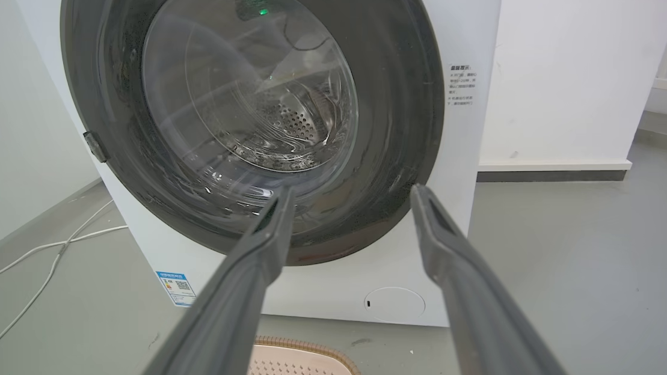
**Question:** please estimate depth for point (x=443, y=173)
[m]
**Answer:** ~0.41 m

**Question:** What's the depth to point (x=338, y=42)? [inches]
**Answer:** ~13 in

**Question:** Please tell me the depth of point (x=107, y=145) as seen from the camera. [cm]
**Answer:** ~45 cm

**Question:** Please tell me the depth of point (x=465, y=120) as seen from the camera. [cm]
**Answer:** ~36 cm

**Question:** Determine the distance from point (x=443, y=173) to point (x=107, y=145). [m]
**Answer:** ~0.50 m

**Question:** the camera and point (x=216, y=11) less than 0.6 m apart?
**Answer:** yes

